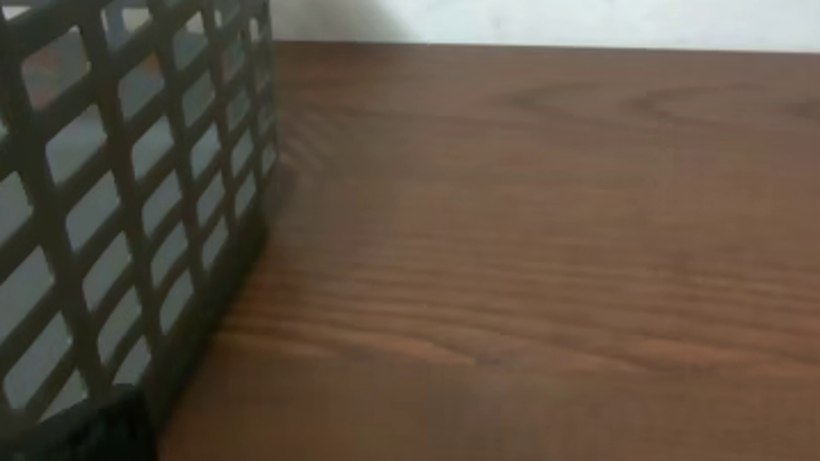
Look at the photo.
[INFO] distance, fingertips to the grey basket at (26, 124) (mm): 148
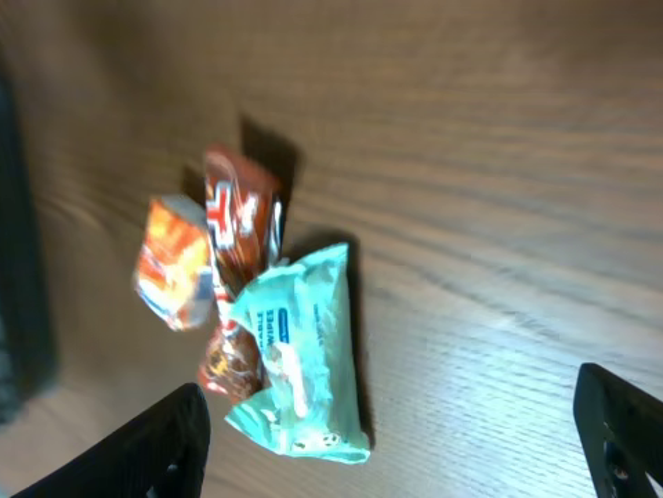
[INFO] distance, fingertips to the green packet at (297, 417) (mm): 153
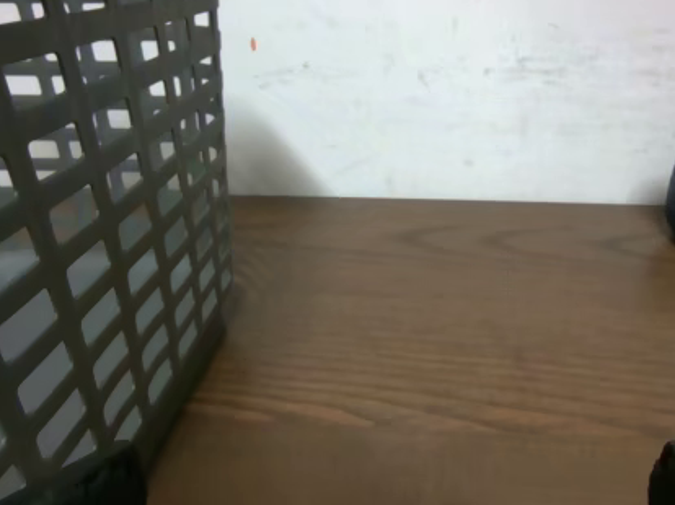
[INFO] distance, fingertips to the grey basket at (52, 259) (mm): 148
